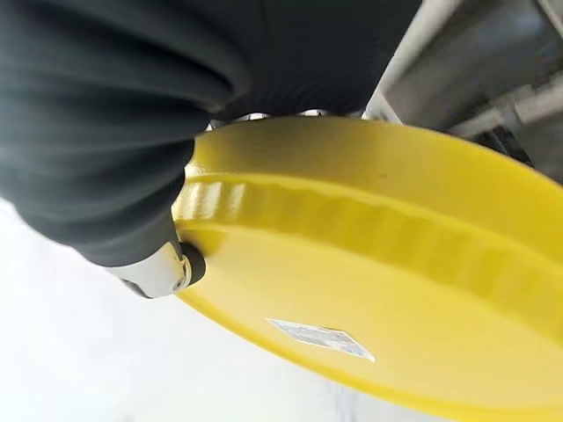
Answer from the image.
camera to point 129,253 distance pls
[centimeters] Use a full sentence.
The camera sees point 129,253 at a depth of 7.1 centimeters.
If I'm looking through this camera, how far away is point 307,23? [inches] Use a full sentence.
Looking through the camera, point 307,23 is about 2.4 inches away.
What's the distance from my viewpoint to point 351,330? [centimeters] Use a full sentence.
The camera is separated from point 351,330 by 13.2 centimeters.
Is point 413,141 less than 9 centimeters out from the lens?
Yes
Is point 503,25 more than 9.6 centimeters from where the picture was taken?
Yes
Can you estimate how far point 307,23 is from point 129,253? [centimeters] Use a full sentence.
The vector from point 129,253 to point 307,23 has a length of 6.8 centimeters.
